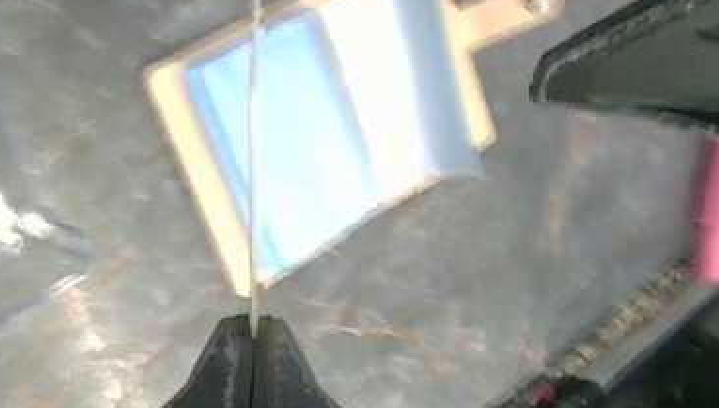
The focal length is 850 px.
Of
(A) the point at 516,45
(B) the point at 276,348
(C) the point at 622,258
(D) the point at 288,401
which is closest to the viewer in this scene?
(D) the point at 288,401

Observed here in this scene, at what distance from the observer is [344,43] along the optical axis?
1.228 ft

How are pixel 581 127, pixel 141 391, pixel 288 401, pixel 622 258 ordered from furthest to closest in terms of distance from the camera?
pixel 622 258 > pixel 581 127 > pixel 141 391 > pixel 288 401

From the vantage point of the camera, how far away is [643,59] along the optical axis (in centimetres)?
19.4

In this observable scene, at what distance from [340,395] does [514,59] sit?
0.20 m

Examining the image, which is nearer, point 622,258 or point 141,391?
point 141,391

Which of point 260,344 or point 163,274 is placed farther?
point 163,274

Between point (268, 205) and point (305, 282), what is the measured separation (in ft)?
0.15

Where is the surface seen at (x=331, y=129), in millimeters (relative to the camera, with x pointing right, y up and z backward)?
(-14, 32, -373)

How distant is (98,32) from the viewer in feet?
1.03

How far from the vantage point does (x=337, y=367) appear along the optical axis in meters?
0.40

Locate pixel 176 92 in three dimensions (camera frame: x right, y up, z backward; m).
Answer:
(-0.073, 0.044, -0.332)

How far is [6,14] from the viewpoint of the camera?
0.29m

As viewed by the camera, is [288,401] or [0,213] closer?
[288,401]

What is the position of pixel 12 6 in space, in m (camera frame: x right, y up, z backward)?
(-0.125, 0.071, -0.293)

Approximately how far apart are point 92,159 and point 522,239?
246 mm

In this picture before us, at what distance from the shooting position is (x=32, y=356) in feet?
1.00

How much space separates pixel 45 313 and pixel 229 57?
0.12 m

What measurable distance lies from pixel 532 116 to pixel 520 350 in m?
0.13

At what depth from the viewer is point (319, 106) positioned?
369 millimetres

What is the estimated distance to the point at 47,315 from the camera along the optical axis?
12.13 inches

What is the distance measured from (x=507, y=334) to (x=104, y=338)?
9.09 inches

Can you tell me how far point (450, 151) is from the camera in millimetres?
427
